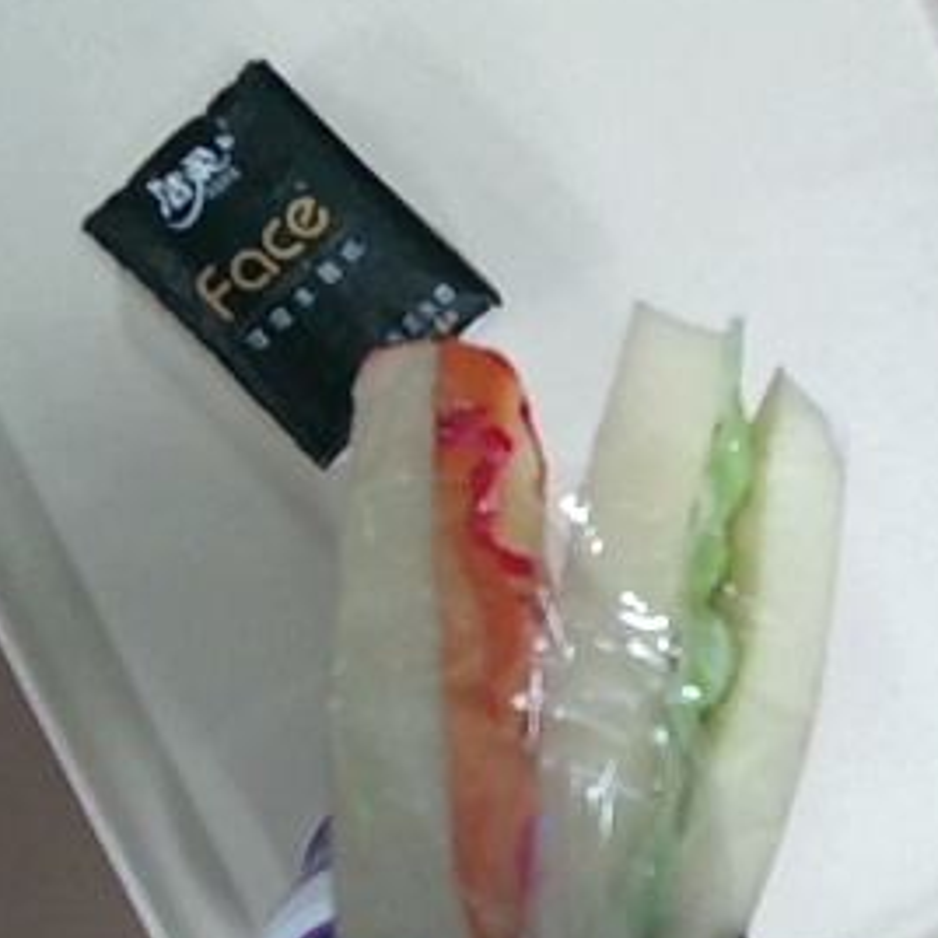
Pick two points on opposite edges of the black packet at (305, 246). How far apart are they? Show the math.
Physical span ≈ 5.2 cm
Edges: (203, 347), (375, 178)
Apparent span = √((375 - 203)² + (347 - 178)²) = 241 px
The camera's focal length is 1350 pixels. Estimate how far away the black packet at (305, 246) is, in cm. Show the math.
Depth = focal length · physical span / apparent span = 1350 · 5.2 / 241 = 29.1 cm
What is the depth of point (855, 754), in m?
0.332
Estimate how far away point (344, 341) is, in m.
0.289
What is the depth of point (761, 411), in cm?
15.0
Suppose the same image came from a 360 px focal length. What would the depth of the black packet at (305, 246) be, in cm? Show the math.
Depth = focal length · physical span / apparent span = 360 · 5.2 / 241 = 7.8 cm
